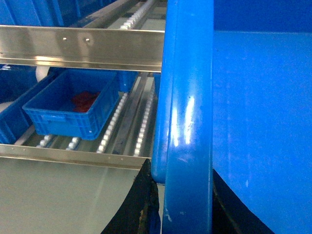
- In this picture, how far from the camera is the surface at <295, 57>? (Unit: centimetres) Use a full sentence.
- Along the camera's viewing axis, the surface at <295, 57> is 25.6 centimetres out.
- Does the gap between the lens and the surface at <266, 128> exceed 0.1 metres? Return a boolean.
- True
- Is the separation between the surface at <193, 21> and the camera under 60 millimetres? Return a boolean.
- False
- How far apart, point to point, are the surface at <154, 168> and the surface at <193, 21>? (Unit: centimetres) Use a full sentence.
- The segment joining the surface at <154, 168> and the surface at <193, 21> has a length of 6.1 centimetres.
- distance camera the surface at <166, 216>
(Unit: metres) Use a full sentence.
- The surface at <166, 216> has a depth from the camera of 0.062 metres.
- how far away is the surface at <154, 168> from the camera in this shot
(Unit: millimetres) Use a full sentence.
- The distance between the lens and the surface at <154, 168> is 75 millimetres.
